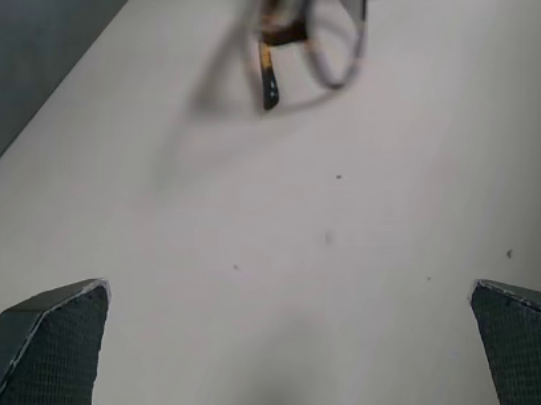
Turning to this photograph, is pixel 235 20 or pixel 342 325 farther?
pixel 235 20

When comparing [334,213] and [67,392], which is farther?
[334,213]

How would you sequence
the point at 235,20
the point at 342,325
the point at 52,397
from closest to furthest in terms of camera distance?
the point at 52,397, the point at 342,325, the point at 235,20

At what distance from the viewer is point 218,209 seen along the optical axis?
166mm

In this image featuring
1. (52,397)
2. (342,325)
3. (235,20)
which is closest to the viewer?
(52,397)

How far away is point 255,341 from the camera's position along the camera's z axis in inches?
5.60

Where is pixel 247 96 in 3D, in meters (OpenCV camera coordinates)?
(-0.008, -0.038, 0.192)

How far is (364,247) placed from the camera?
16.1 cm

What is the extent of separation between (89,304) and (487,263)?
0.393 ft

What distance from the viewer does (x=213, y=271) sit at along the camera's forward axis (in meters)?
0.154

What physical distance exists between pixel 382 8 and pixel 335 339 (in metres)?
0.136

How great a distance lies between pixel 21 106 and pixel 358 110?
115 millimetres

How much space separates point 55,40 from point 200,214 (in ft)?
0.267

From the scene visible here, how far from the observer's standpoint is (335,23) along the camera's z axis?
0.690ft

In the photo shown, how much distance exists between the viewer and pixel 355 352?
142 millimetres

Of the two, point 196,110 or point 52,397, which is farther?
point 196,110

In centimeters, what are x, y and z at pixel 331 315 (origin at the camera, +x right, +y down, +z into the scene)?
(1.7, 3.2, 14.8)

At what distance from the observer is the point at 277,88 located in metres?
0.191

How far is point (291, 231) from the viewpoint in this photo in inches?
6.41

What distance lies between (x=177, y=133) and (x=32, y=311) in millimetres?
117

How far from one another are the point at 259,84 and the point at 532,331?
137 millimetres

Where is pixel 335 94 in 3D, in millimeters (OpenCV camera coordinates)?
(23, -38, 193)

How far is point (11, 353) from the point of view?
6.3 centimetres
